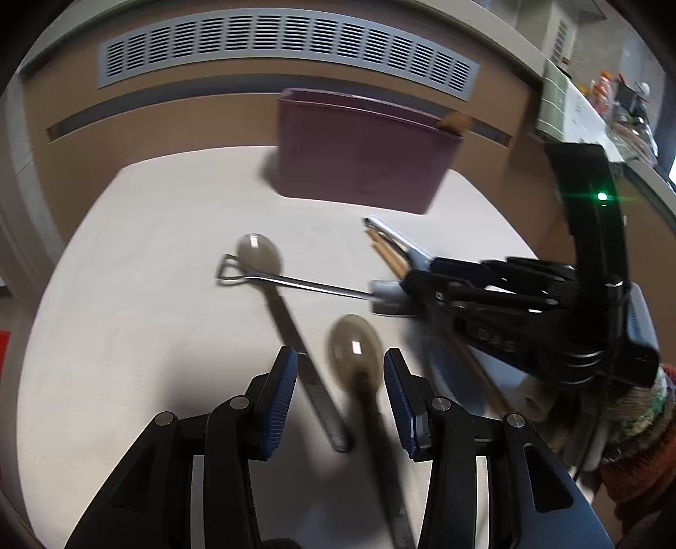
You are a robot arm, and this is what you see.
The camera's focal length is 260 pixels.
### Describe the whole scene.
Two long-handled spoons and a small metal shovel-shaped utensil lie on a white table, with a purplish maroon container standing behind them. The black jaws of a gripper reach in from the bottom, and another black gripping device is on the right near someone's arm. A tan wall with a silver vent runs along the back, and there is a cluttered counter at the upper right.

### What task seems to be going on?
Someone seems to be using grippers to handle the utensils on the table, perhaps to put them in the container.

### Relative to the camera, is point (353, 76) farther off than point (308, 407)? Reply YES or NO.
YES

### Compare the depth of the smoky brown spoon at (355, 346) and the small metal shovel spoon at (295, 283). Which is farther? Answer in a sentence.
The small metal shovel spoon lies farther out.

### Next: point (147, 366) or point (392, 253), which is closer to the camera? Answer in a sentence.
It looks like point (147, 366) is nearer.

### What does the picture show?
It shows a white table with spoons, other utensils and a maroon container, seen from behind a black gripper, with a second black device on the right.

